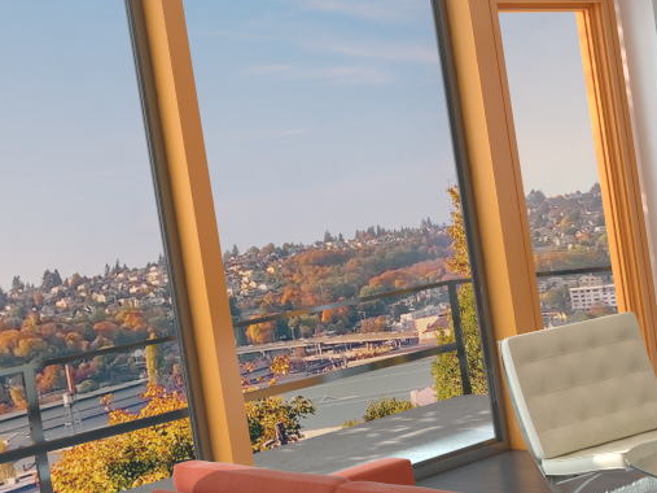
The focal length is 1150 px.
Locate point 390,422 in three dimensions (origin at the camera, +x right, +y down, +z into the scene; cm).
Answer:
(33, 92, 603)

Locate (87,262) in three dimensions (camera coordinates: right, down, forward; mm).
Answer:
(-1065, 71, 5029)

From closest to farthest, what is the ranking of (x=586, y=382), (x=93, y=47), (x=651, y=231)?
(x=586, y=382), (x=93, y=47), (x=651, y=231)

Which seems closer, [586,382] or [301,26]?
[586,382]

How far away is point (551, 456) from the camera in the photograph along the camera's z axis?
4.58 m

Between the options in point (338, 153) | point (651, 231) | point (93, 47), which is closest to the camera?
point (93, 47)

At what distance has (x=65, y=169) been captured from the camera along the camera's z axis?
5.00 meters

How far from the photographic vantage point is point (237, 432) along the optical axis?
5.21 m

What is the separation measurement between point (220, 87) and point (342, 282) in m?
1.18

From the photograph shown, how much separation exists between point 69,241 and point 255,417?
4.15 feet

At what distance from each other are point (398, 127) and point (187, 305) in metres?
1.67

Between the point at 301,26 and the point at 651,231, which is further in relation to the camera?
the point at 651,231

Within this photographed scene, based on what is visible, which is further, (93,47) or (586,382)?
(93,47)

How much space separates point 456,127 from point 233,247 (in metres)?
1.65

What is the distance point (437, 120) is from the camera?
21.1 ft

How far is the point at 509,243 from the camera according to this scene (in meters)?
6.42

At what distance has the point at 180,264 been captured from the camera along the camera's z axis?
17.3 feet

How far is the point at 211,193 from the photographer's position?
5.23 meters

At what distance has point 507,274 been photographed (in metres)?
6.40

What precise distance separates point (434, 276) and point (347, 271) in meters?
0.61

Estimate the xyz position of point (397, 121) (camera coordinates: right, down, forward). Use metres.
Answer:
(0.37, -0.67, 6.24)

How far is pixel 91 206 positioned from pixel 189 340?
2.52 feet

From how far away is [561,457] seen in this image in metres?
4.58
